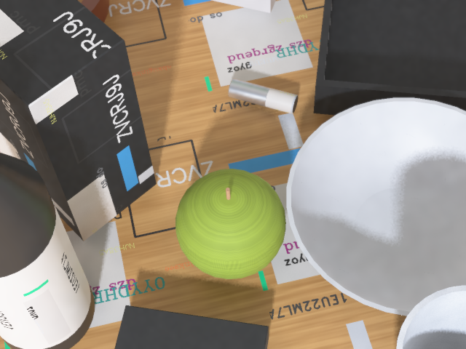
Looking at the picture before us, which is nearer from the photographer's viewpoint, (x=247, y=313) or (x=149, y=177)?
(x=247, y=313)

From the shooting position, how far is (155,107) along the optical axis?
0.63 m

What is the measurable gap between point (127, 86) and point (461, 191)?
0.24 metres

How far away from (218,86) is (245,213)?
160 mm

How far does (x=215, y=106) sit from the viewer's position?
630 millimetres

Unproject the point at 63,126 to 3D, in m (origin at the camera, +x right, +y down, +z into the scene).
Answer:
(-0.095, -0.027, 0.475)

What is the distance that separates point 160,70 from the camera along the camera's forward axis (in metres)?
0.65

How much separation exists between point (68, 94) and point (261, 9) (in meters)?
0.26

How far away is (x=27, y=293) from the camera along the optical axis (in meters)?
0.46

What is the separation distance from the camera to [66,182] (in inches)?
20.21

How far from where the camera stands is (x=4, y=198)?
0.41m

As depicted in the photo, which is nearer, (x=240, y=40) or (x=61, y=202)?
(x=61, y=202)

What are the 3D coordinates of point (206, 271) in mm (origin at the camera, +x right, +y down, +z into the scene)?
(-17, 60, 527)

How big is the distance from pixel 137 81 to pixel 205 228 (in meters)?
0.18

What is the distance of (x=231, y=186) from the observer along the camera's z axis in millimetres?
517

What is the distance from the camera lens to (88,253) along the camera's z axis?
1.866 ft

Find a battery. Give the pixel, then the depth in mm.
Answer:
(263, 96), 617 mm

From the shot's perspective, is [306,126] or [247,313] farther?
[306,126]
